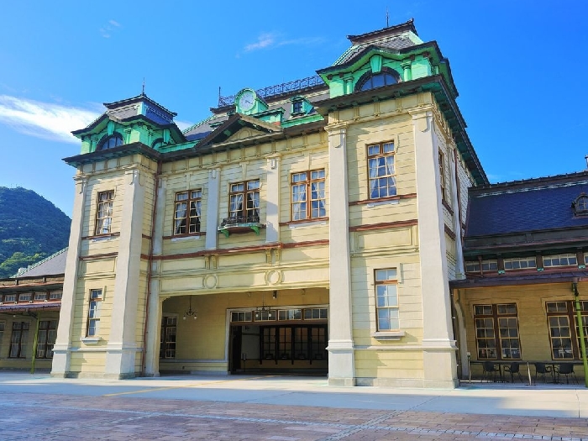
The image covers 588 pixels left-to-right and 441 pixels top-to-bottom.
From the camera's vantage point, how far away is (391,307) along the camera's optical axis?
50.3 ft

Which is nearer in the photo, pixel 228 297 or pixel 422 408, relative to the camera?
pixel 422 408

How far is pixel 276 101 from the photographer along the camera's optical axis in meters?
23.9

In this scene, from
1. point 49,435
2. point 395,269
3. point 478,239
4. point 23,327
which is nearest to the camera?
point 49,435

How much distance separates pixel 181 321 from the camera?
2238cm

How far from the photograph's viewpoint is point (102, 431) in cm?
750

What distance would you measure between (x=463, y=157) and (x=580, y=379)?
32.0 ft

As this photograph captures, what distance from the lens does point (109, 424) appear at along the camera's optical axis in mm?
8157

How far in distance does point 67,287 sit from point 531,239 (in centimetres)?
1782

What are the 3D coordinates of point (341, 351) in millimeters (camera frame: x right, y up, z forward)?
(1430, -3951, 15475)

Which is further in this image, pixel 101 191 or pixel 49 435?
pixel 101 191

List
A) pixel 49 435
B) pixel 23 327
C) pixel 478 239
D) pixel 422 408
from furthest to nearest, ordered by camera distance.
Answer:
pixel 23 327, pixel 478 239, pixel 422 408, pixel 49 435

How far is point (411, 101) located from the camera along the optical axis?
16406 millimetres

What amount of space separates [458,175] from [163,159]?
12.0 meters

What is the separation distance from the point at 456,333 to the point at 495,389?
3838 millimetres

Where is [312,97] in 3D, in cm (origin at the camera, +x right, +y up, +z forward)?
(82, 531, 2217)

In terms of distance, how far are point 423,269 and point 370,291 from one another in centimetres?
176

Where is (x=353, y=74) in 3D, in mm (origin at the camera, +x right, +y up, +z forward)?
(2009, 4962, 17403)

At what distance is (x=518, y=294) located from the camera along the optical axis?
1771cm

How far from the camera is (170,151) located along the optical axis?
21.5 meters

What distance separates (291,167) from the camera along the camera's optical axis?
738 inches

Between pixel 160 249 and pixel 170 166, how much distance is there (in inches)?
140

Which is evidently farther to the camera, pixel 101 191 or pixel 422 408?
pixel 101 191
